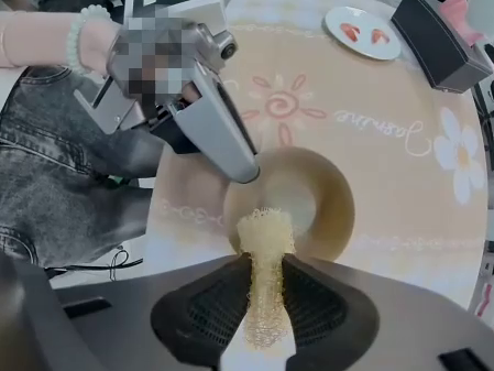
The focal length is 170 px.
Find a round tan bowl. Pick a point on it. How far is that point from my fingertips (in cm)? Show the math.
Where the fingertips would meet: at (255, 252), depth ≈ 10.7 cm
Round tan bowl: at (314, 200), depth ≈ 18.4 cm
Forward = object depth - fingertip depth = 18.4 - 10.7 = 7.7 cm
Right of the fingertips ≈ 6.2 cm
Down from the fingertips ≈ -2.3 cm
Straight-line distance = √(forward² + right² + down²) = √(7.7² + 6.2² + (-2.3)²) = 10.1 cm
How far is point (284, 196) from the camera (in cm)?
19.0
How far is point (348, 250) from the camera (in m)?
0.186
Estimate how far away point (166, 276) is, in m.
0.064
